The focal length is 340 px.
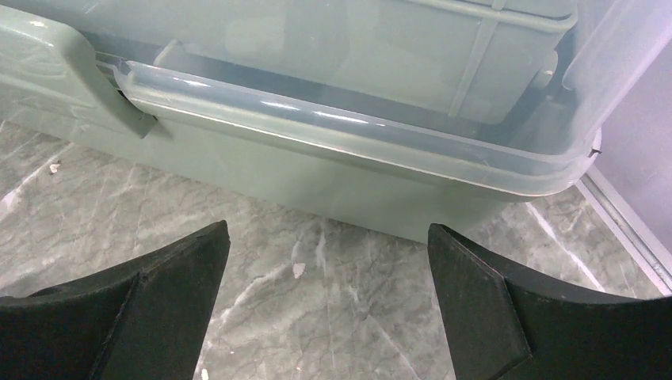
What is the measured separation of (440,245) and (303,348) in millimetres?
106

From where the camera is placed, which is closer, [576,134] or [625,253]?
[576,134]

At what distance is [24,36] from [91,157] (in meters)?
0.166

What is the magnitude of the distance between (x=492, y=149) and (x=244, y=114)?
86mm

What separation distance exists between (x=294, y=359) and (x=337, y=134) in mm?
133

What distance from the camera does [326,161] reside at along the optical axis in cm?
14.5

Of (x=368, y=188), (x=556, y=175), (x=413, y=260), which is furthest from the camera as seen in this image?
(x=413, y=260)

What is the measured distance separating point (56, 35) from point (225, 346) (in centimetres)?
16.1

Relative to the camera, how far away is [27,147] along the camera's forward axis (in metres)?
0.254

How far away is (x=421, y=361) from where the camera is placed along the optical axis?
0.185 meters

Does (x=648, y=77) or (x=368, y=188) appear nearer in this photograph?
(x=368, y=188)

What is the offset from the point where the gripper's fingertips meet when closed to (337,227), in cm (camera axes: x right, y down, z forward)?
(0.3, 0.7, 7.3)

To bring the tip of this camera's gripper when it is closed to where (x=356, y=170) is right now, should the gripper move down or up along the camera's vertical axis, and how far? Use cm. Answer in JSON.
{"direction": "up", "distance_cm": 2.6}

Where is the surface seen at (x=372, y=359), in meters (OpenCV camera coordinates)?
(0.016, 0.093, 0.186)

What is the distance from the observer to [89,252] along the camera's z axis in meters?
0.215

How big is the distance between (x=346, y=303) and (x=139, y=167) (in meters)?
0.175

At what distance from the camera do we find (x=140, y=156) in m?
0.211

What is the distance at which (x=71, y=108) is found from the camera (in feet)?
0.459

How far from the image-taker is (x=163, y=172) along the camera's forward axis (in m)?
0.242

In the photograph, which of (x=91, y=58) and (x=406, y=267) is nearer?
(x=91, y=58)

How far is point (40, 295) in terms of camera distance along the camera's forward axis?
0.248ft

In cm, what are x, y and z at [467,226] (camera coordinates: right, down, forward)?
(5.9, 1.8, 16.2)

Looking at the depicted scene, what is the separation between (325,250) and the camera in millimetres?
215

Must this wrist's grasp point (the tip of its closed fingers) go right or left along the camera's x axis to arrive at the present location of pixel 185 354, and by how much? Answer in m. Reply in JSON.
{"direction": "left", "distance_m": 0.044}

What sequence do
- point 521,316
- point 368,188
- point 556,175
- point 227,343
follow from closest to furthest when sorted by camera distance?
1. point 521,316
2. point 556,175
3. point 368,188
4. point 227,343

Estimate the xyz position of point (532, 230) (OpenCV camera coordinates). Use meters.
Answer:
(0.123, 0.027, 0.221)

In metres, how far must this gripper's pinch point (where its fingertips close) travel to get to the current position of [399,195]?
0.035
